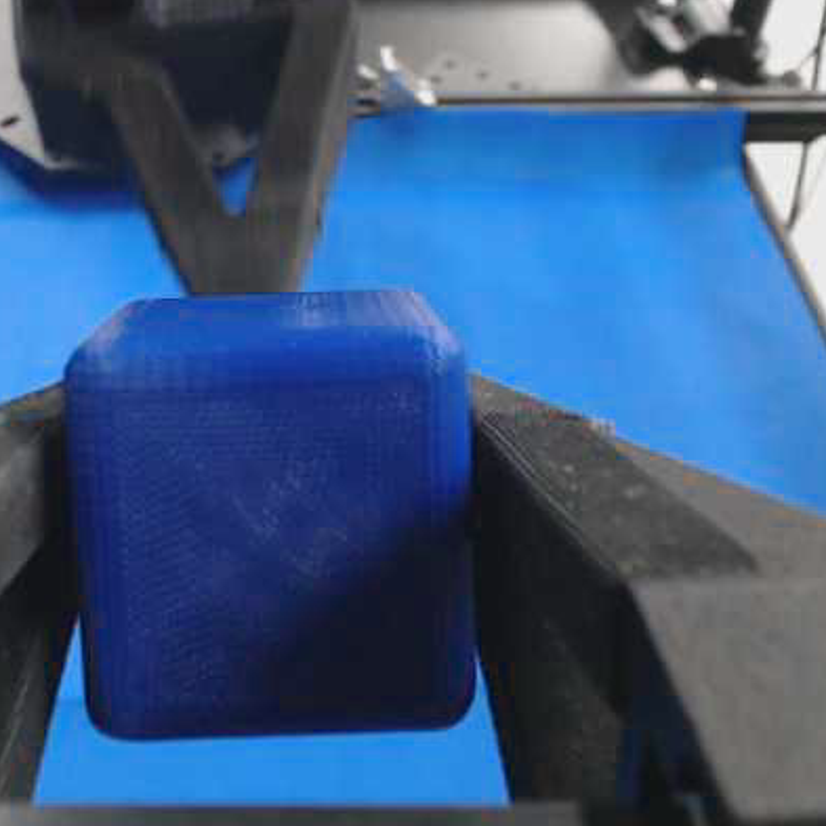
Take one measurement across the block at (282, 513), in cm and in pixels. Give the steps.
Real span: about 3.5 cm
Edges: (74, 522), (465, 507)
Span in pixels = sqrt((465 - 74)^2 + (522 - 507)^2) = 391 px
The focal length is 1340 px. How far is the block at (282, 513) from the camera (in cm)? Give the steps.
Distance = focal length * real span / span in pixels = 1340 * 3.5 / 391 = 12.0 cm
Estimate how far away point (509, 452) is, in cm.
12.6
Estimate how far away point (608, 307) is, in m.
0.621
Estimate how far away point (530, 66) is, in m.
0.756
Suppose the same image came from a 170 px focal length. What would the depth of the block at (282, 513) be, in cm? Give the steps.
Distance = focal length * real span / span in pixels = 170 * 3.5 / 391 = 1.5 cm
